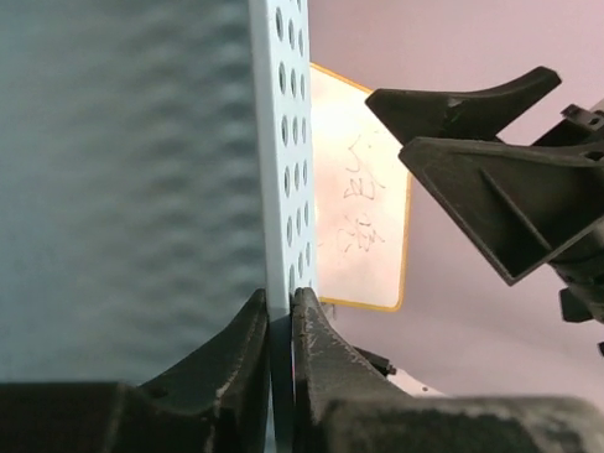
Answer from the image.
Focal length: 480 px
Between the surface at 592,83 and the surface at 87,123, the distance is 0.66m.
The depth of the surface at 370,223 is 0.65m.
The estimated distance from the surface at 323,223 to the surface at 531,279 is 0.33m.
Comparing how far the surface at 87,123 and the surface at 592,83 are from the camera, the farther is the surface at 592,83.
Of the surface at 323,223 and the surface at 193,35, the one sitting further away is the surface at 323,223.
